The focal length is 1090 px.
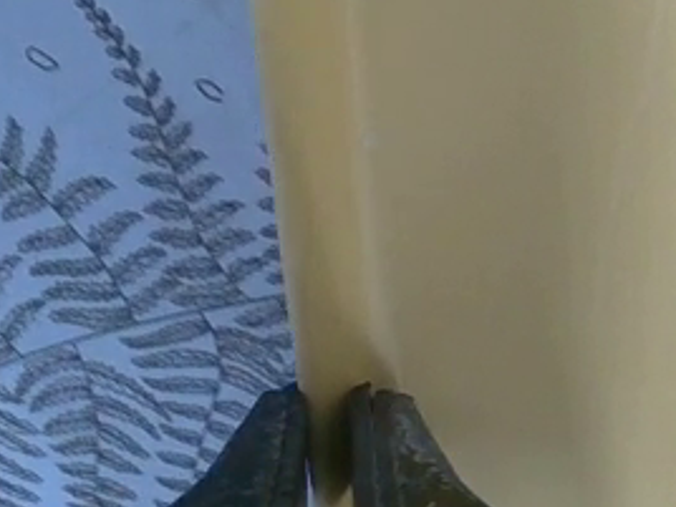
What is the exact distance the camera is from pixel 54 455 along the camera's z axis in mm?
184

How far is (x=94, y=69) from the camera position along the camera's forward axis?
150 millimetres

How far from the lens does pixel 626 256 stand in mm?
135

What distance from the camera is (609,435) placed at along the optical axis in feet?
0.481

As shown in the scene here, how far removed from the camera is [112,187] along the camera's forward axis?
157mm

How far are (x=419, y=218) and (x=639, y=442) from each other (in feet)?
0.140

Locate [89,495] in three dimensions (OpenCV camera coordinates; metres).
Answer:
(-0.042, 0.041, 0.185)

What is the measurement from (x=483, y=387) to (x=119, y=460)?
0.065m

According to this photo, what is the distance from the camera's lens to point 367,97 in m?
0.138

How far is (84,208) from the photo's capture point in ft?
0.525

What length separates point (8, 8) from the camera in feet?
0.494

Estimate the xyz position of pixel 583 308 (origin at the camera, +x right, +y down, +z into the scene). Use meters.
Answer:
(0.032, 0.007, 0.140)

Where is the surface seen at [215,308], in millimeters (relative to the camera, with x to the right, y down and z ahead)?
(-18, 8, 159)

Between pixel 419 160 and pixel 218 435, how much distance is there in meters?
0.058

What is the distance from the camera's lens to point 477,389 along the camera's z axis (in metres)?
0.150
